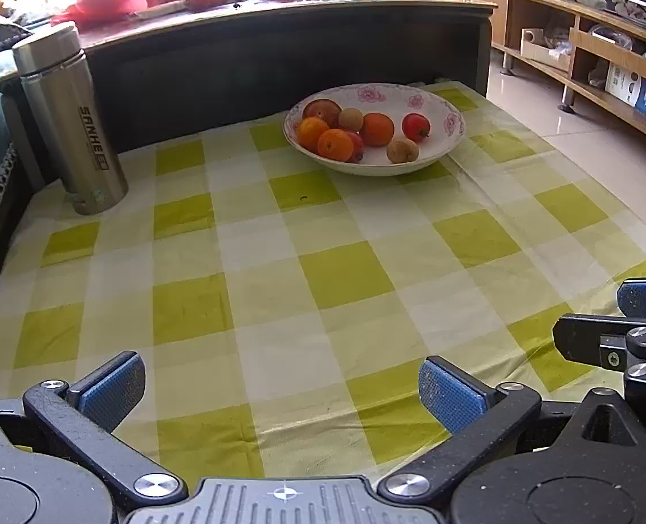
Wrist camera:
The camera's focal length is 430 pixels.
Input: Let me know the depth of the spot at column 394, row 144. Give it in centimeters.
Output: 36.9
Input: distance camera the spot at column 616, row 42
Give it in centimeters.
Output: 93.1
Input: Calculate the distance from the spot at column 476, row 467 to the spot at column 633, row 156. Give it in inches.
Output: 53.9
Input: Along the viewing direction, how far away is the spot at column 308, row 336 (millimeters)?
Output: 263
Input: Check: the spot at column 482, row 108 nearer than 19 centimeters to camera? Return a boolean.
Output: false
